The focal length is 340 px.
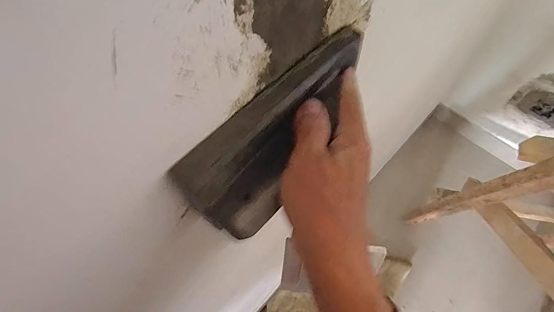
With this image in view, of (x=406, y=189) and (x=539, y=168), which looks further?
(x=406, y=189)

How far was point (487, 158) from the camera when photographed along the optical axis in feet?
4.53

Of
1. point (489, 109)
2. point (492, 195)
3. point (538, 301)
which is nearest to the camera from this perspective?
point (492, 195)

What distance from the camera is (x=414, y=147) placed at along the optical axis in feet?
5.32

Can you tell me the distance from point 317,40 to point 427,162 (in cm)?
146.0

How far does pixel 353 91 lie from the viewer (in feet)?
0.87

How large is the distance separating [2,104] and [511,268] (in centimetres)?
149.1

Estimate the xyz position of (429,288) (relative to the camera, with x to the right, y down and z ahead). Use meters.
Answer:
(0.579, 0.499, 1.310)

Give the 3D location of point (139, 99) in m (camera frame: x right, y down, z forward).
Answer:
(-0.065, -0.027, 0.164)

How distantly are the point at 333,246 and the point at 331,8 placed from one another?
17.0cm

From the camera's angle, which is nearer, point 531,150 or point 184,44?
point 184,44

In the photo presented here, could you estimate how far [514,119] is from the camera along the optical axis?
1325 millimetres

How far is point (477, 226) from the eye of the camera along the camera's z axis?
1.28 m

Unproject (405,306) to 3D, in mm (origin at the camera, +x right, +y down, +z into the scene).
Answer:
(470, 551, 1268)

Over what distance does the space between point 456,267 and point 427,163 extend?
0.47 m

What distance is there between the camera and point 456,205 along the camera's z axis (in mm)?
1028

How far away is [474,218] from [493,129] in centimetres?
39.5

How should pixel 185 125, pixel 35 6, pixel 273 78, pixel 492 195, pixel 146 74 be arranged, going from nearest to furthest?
pixel 35 6 < pixel 146 74 < pixel 185 125 < pixel 273 78 < pixel 492 195

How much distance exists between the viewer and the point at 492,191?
83.7cm

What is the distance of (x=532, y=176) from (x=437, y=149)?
868 mm

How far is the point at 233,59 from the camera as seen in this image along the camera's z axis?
20.0 cm

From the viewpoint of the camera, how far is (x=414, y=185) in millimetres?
1564

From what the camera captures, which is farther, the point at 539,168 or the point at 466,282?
the point at 466,282
